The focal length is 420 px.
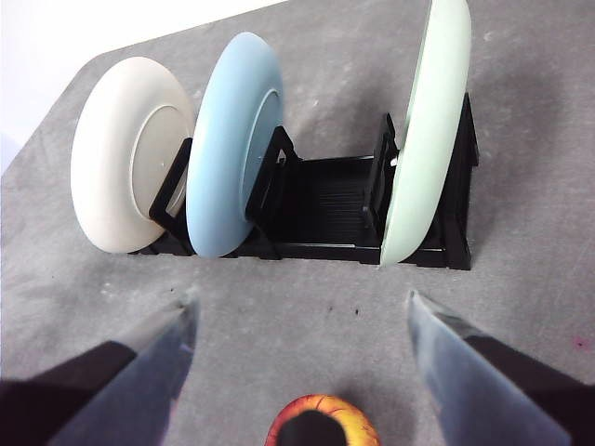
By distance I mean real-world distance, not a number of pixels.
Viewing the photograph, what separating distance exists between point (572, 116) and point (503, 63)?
0.101 m

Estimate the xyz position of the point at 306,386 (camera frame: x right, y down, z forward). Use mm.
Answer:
(1, 134, 339)

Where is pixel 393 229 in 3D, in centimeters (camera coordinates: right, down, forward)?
(5.2, 0.5, 24.5)

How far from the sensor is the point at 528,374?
0.275 feet

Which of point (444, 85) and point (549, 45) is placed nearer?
point (444, 85)

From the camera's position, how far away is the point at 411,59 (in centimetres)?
49.9

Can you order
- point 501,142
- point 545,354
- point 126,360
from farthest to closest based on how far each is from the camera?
point 501,142, point 545,354, point 126,360

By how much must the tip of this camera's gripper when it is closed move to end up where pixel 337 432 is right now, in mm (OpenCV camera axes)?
(19, 102, 121)

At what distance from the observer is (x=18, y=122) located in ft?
3.047

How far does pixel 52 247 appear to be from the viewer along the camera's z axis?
0.606 m

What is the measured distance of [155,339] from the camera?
3.85 inches

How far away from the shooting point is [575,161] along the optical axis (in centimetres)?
34.6

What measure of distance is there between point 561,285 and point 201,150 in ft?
0.890

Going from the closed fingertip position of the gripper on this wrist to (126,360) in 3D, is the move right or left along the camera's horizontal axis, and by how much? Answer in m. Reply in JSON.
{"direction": "left", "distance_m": 0.036}

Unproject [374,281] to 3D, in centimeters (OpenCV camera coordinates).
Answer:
(6.0, 5.2, 36.6)

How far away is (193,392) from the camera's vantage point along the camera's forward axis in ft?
1.237

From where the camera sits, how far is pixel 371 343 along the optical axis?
1.105 ft

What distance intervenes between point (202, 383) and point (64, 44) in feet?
2.877

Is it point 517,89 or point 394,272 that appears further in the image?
point 517,89

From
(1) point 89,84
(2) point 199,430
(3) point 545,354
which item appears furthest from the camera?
(1) point 89,84

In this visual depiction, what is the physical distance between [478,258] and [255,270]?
0.693ft

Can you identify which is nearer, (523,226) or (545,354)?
(545,354)

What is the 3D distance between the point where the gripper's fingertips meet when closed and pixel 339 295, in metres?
0.243

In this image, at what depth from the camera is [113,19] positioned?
2.842ft

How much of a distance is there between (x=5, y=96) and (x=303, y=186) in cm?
81.7

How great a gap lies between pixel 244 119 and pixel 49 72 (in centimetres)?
86.1

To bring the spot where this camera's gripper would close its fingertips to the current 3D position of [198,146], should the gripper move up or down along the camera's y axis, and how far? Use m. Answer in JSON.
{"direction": "up", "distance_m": 0.077}
